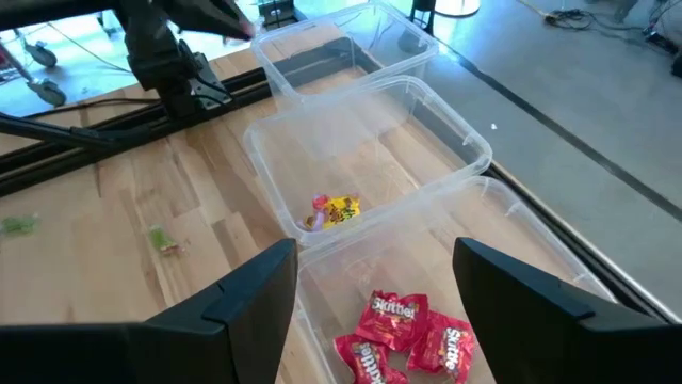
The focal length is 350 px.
Grasp planning: width of the red packet seen at x=394, y=319 in centimeters? Tell me briefly. My estimate is 7.3 cm.
